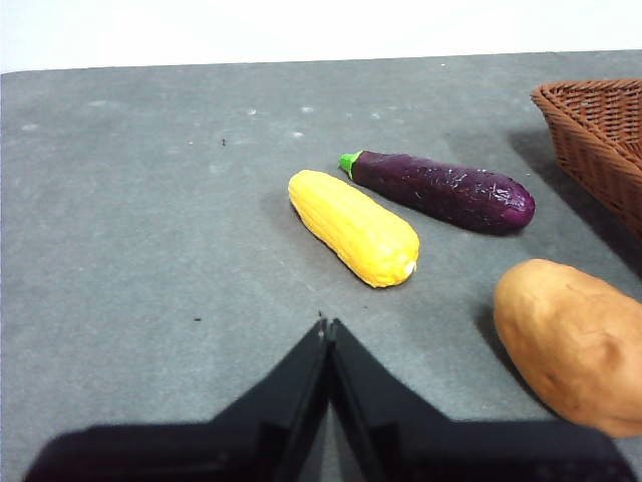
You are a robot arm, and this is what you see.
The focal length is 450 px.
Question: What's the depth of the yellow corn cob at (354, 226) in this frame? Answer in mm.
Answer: Somewhere near 286 millimeters.

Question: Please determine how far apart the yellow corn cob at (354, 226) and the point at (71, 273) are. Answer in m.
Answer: They're about 0.19 meters apart.

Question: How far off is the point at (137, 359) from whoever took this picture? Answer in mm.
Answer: I'd estimate 246 millimeters.

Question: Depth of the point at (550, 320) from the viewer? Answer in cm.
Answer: Approximately 20 centimeters.

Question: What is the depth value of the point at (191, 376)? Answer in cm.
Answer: About 24 centimeters from the camera.

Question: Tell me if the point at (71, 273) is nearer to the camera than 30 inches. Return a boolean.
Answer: True

